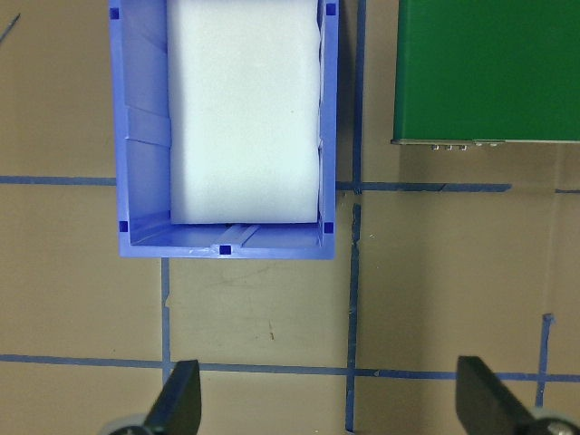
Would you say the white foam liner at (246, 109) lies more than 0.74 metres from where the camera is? No.
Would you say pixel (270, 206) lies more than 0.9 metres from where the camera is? No.
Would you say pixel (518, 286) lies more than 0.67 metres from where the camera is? No.
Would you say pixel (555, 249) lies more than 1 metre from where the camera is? No.
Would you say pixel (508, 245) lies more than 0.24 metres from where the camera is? Yes.
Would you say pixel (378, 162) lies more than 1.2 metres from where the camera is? No.
